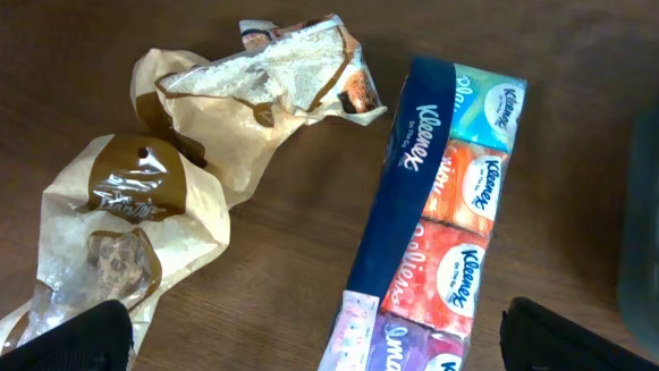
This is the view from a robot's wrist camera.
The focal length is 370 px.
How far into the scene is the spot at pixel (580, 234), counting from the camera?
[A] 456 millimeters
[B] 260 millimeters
B

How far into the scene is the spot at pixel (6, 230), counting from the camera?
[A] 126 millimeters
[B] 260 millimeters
B

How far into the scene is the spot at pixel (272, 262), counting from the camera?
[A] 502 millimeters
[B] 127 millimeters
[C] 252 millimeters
C

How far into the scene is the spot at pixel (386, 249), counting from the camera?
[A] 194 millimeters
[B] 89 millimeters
A

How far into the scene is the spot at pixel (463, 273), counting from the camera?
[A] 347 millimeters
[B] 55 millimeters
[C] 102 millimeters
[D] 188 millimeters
D

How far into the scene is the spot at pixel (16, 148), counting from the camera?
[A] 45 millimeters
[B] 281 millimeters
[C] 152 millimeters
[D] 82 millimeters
B

